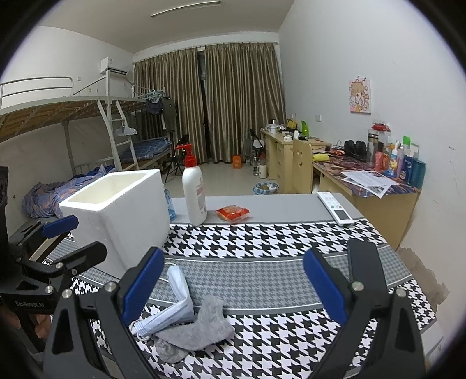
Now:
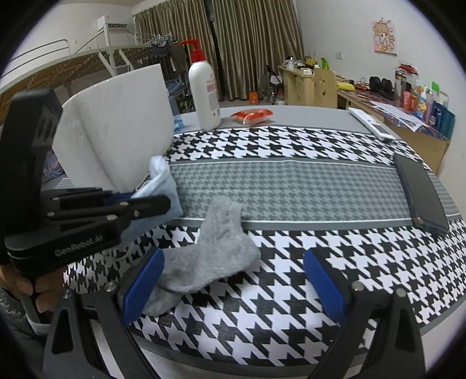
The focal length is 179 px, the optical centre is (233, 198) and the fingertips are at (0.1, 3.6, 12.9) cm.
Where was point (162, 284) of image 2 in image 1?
[178, 345]
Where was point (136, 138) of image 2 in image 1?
[143, 237]
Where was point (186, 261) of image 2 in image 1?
[191, 333]
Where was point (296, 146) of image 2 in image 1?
[265, 246]
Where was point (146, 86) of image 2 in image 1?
[151, 194]
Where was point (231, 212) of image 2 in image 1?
[216, 307]
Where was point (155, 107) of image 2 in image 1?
[156, 210]
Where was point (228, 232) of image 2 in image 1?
[215, 318]
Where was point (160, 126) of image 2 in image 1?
[160, 223]
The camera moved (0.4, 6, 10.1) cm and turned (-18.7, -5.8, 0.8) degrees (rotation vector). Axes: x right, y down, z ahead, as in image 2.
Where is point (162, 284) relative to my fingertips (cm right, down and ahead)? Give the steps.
Same point in image 1: (178, 345)
Lens distortion: too large to triangulate
Depth ≈ 11.1 cm
Right of the camera ≈ -5.1 cm
Down from the camera ≈ 6.1 cm
From the fingertips = (right, down, depth) - fingertips = (-5.1, 6.1, 11.1) - (0.1, 3.6, 12.9) = (-5.2, 2.5, -1.8) cm
Between the fingers? no
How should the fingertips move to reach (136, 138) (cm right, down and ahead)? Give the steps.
Same point in image 1: (143, 237)
Lens distortion: too large to triangulate
Depth ≈ 21.7 cm
Right of the camera ≈ -13.7 cm
Down from the camera ≈ -8.5 cm
From the fingertips = (right, down, depth) - fingertips = (-13.7, -8.5, 21.7) - (0.1, 3.6, 12.9) = (-13.8, -12.1, 8.8) cm
Between the fingers? no
